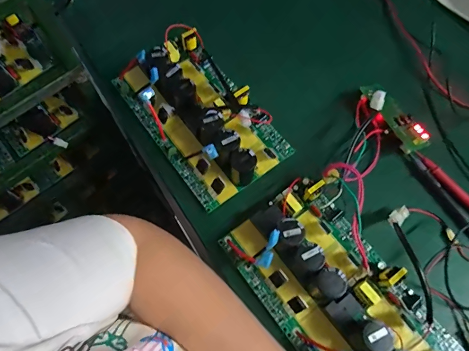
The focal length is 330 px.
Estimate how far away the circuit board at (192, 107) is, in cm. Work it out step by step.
Opposite edges: (144, 49), (246, 186)
Physical size ≈ 22.9 cm
Size in pixels = sqrt((246 - 144)^2 + (186 - 49)^2) = 171 px
Distance = focal length * physical size / size in pixels = 330 * 22.9 / 171 = 44.2 cm
